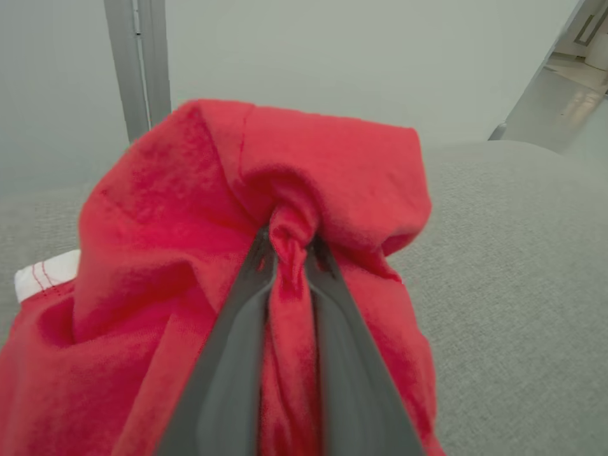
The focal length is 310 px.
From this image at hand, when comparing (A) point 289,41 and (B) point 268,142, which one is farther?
(A) point 289,41

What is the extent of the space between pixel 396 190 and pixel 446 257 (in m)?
0.187

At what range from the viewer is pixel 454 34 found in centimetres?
64.2

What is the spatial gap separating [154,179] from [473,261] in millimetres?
257

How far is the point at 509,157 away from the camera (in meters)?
0.492

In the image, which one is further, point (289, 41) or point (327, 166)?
point (289, 41)

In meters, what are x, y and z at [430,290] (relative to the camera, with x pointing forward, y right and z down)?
(0.228, 0.089, 0.044)

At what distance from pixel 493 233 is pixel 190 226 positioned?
0.300 meters

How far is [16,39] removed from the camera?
0.339 metres

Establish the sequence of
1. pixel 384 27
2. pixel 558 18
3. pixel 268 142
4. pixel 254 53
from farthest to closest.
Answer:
pixel 558 18 → pixel 384 27 → pixel 254 53 → pixel 268 142

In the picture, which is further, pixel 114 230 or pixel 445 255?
pixel 445 255

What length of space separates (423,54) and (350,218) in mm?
696

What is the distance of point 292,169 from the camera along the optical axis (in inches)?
3.30

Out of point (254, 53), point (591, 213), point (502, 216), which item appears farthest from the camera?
point (254, 53)

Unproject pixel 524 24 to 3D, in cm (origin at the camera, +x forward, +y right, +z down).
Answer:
(71.1, 50.4, -46.6)

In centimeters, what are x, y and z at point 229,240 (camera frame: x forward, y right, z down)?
(9.4, -2.3, 0.4)

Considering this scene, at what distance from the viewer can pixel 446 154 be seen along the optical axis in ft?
1.423

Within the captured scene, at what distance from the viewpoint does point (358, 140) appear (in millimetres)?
99

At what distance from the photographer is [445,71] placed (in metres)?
0.700

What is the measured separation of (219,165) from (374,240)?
4.9 cm

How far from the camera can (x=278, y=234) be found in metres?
0.086

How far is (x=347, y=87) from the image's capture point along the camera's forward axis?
61.0 centimetres

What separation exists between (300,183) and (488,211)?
318 mm
